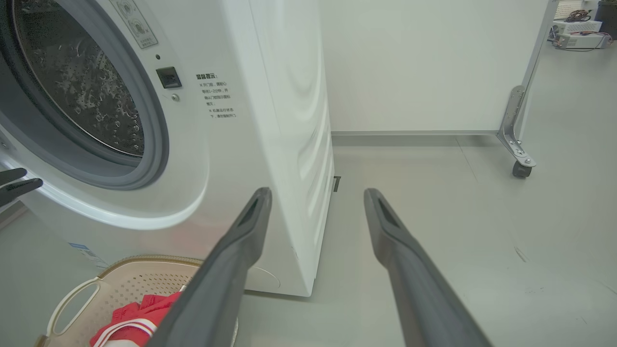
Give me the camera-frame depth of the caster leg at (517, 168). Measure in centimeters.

About 72.0 cm.

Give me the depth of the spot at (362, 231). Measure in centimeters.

About 64.9 cm.

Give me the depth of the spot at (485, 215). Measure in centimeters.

About 63.4 cm.

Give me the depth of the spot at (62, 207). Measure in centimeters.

About 43.6 cm.

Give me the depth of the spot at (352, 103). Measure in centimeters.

About 85.6 cm.

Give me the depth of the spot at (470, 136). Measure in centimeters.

About 94.7 cm.

